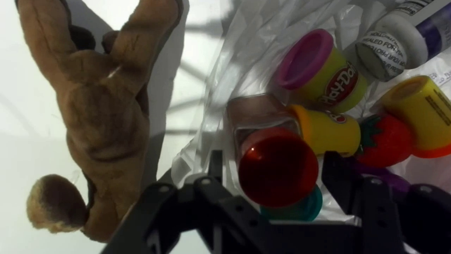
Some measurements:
1. how far away is the magenta-lidded Play-Doh tub located at (x=324, y=73) from the orange-lidded tub located at (x=422, y=112)
I need it in millimeters. A rough figure will do.
88
2. Tell me how far it is between the white bottle located at (x=405, y=38) and the little yellow tub located at (x=336, y=135). I need it in millimeters. A rough figure will do.
82
